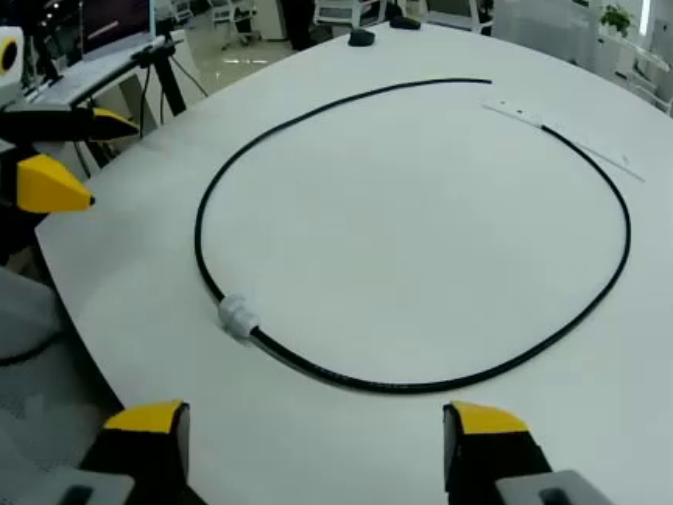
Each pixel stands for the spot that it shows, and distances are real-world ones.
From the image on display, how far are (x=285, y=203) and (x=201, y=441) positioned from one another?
0.744 ft

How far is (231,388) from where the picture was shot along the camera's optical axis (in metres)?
0.201

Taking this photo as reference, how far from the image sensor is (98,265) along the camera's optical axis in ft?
0.946

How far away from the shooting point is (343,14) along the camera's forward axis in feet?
7.281

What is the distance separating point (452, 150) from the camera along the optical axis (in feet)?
1.184

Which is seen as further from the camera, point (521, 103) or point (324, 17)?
point (324, 17)

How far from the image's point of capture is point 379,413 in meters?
0.185

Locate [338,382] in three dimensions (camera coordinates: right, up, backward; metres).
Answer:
(0.002, -0.084, -0.200)

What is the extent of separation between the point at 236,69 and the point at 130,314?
3471 millimetres

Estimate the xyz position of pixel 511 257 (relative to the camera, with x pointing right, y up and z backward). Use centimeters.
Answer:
(15.0, -0.4, -25.3)

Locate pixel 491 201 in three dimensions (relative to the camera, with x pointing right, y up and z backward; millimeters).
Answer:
(154, 51, -300)

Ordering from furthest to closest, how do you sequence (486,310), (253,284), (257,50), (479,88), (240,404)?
(257,50)
(479,88)
(253,284)
(486,310)
(240,404)

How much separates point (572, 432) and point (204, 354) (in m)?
0.269

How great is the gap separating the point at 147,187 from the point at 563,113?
666 mm

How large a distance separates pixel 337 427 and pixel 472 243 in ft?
0.606

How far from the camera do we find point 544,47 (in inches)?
36.36

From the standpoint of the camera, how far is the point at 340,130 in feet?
1.328

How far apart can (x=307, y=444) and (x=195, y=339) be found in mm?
117

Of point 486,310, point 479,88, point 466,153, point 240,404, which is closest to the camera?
point 240,404

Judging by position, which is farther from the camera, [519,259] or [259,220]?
[259,220]

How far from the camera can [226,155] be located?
0.393 metres

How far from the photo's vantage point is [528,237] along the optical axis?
10.48 inches

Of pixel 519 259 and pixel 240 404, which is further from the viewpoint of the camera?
pixel 519 259
